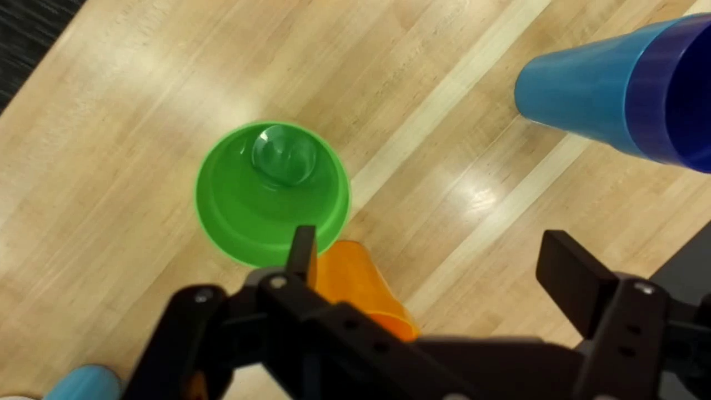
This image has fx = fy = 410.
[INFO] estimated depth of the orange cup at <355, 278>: 312 millimeters
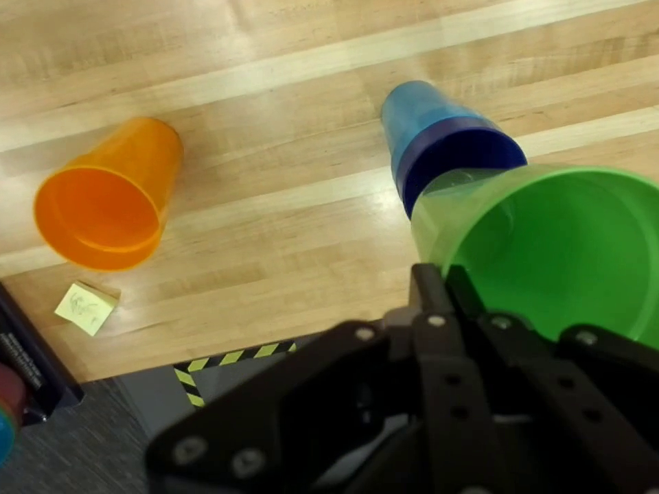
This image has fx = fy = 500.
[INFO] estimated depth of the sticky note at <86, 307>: 579 millimeters
